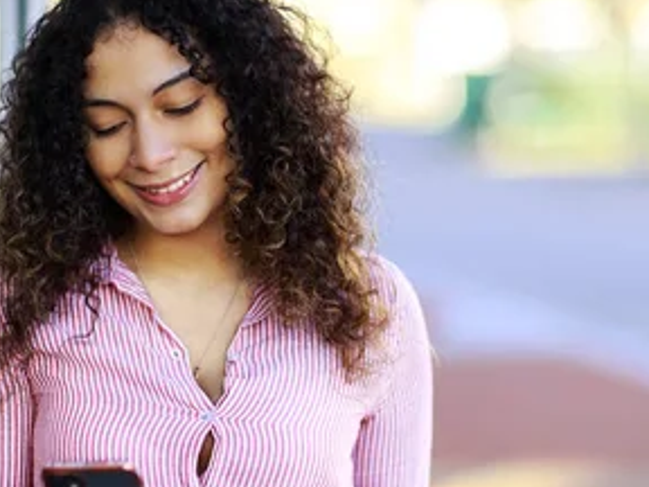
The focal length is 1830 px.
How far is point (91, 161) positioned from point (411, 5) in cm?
4110

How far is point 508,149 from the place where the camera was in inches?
1295

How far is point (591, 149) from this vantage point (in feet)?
105

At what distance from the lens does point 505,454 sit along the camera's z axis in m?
7.89

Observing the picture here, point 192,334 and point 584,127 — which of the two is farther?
point 584,127

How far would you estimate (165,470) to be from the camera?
1.72 m

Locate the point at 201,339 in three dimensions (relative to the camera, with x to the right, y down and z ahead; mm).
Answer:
(-124, 96, 1837)

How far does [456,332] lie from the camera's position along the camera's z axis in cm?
1168

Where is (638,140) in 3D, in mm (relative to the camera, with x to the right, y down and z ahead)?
(5254, -1713, 30568)

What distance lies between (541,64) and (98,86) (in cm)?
3494

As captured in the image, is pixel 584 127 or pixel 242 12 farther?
pixel 584 127

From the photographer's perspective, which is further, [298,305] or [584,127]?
[584,127]

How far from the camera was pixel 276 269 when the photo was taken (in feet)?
6.11

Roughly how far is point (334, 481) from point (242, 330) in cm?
18

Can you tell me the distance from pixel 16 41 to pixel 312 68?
791 millimetres

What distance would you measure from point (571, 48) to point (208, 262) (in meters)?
37.0

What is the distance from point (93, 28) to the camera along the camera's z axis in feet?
5.83

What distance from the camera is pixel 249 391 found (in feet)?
5.84

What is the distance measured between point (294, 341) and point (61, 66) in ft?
1.17

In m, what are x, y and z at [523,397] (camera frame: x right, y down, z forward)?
(1.03, 0.80, 9.45)

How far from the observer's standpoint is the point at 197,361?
1.82 m
